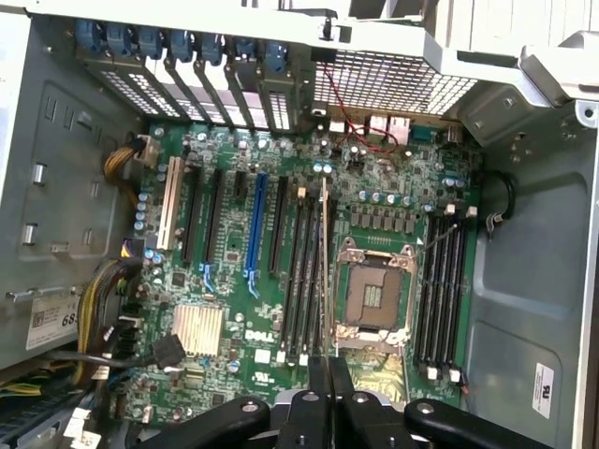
more distant of the surface at (x=350, y=134) / the surface at (x=157, y=25) = the surface at (x=350, y=134)
camera range to the surface at (x=449, y=213) = 330 mm
the surface at (x=516, y=412) depth from viewpoint = 257 mm
the surface at (x=467, y=401) vs the surface at (x=36, y=186) nearer = the surface at (x=36, y=186)
distance the surface at (x=449, y=213) to the surface at (x=128, y=166) = 296 mm
